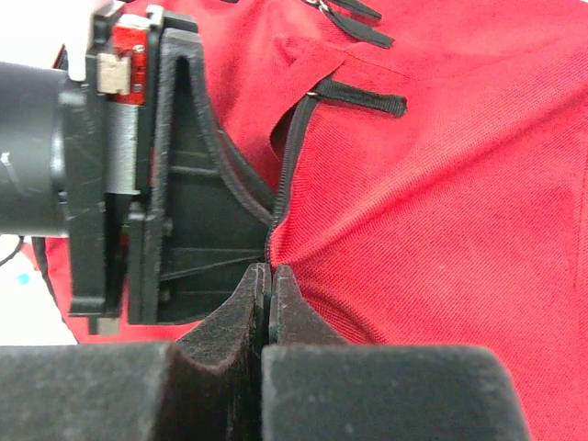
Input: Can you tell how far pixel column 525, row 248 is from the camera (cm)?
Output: 18.9 cm
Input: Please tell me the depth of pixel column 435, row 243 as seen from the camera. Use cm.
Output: 18.3 cm
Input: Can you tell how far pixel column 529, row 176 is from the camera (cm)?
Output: 19.9 cm
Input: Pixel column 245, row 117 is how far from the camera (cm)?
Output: 21.9 cm
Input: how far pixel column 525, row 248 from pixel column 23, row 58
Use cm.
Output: 47.8 cm
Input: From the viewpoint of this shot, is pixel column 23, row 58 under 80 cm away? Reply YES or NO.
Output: YES
